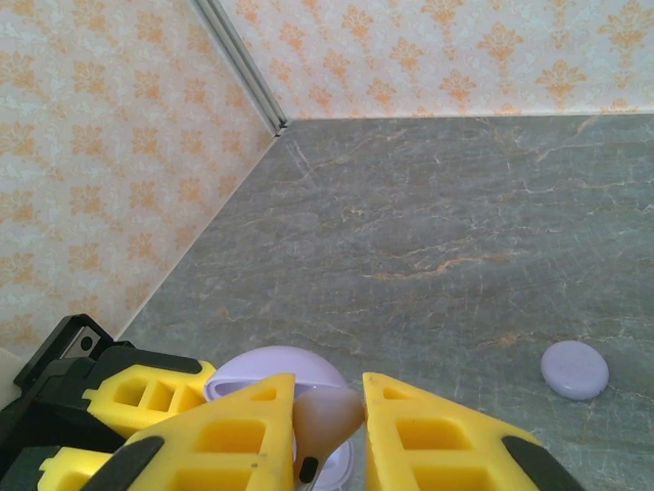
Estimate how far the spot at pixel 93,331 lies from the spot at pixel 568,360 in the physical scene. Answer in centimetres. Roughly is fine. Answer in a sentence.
A string stretched from the spot at pixel 568,360 to the spot at pixel 93,331 would measure 35cm.

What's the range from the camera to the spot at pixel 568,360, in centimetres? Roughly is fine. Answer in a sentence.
Along the camera's viewing axis, the spot at pixel 568,360 is 34cm out.

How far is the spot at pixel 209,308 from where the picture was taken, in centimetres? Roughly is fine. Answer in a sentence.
The estimated depth of the spot at pixel 209,308 from the camera is 59cm.

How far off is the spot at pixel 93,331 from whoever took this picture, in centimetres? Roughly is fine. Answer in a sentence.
The spot at pixel 93,331 appears at a camera distance of 18cm.

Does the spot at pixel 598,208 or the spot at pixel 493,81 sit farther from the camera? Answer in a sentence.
Given the spot at pixel 598,208 and the spot at pixel 493,81, the farther one from the lens is the spot at pixel 493,81.

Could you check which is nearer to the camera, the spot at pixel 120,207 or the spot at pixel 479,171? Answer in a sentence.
In this photo, of the spot at pixel 120,207 and the spot at pixel 479,171, the one closer to the camera is the spot at pixel 479,171.

